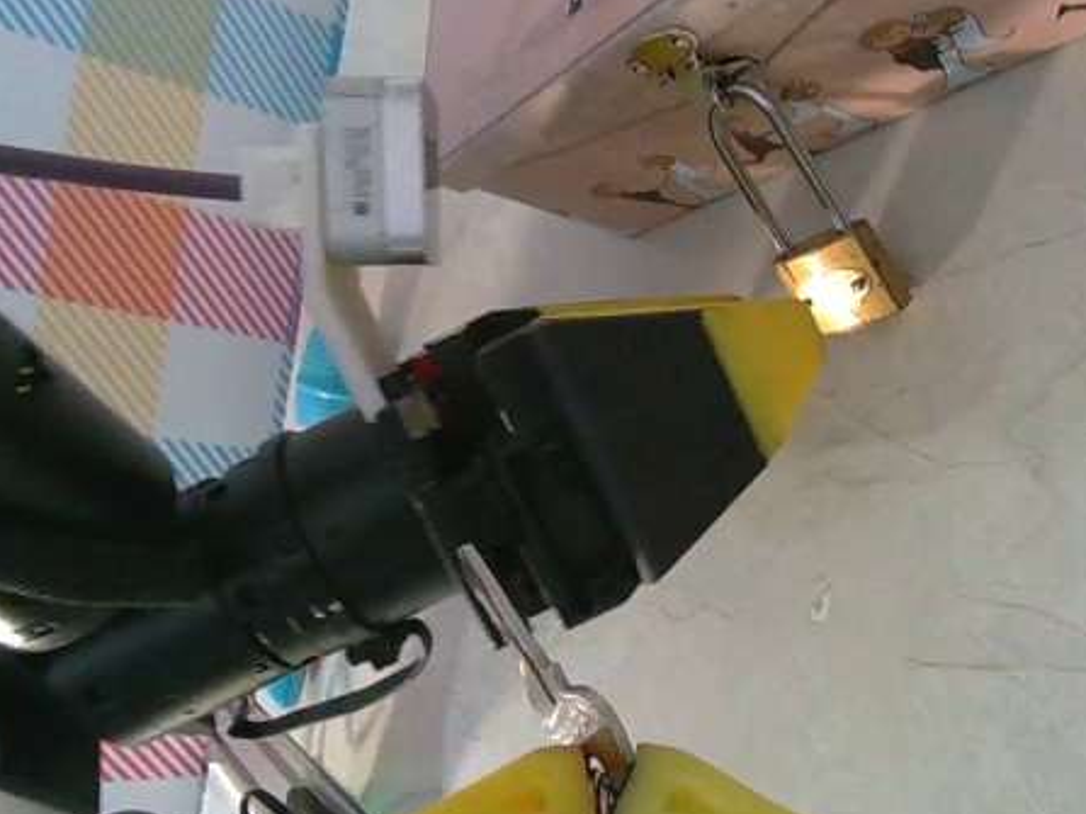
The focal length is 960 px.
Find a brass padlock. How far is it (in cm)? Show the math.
Pixel: (836, 270)
Edge pixels: (705, 71), (872, 322)
Size in the image = √((872 - 705)² + (322 - 71)²) = 301 px
Real size ≈ 7.8 cm
Distance from the camera = focal length × real size / size in the image = 960 × 7.8 / 301 = 24.9 cm
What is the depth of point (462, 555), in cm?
20.1
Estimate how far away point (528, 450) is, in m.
0.19
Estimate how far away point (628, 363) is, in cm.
18.9
